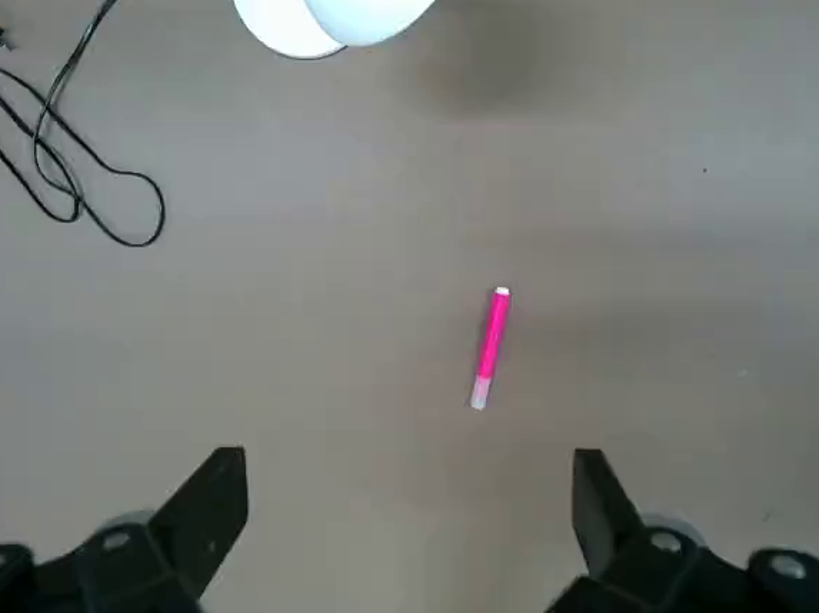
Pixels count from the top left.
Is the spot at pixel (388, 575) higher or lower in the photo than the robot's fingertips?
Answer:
Lower
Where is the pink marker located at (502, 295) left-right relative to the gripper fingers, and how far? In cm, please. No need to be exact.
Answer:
Right: 6 centimetres
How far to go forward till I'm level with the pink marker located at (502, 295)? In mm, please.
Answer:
422 millimetres
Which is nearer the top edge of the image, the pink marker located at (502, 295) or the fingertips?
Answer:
The pink marker located at (502, 295)
